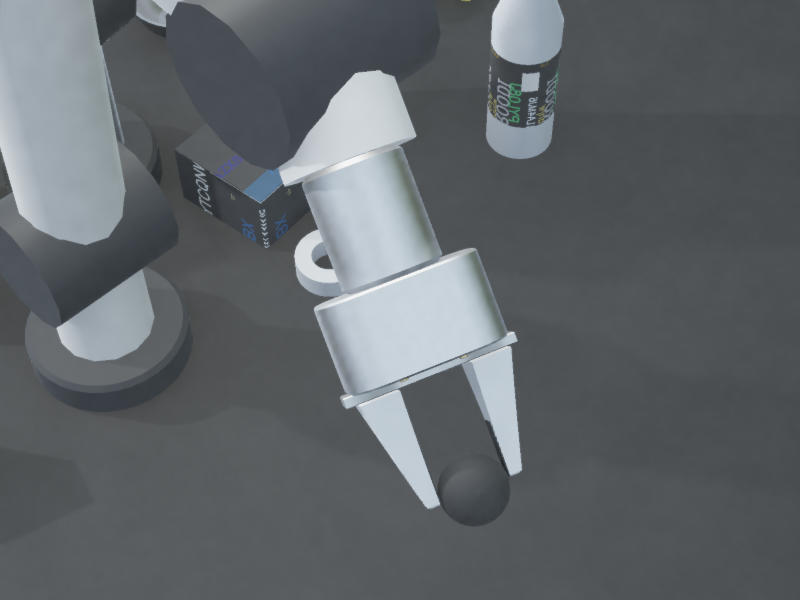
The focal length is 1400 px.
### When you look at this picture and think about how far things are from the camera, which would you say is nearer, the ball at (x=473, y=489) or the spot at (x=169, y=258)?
The ball at (x=473, y=489) is closer to the camera.

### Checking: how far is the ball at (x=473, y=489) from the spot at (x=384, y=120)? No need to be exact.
20 centimeters or so.

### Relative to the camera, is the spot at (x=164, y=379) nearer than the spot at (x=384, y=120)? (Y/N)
N

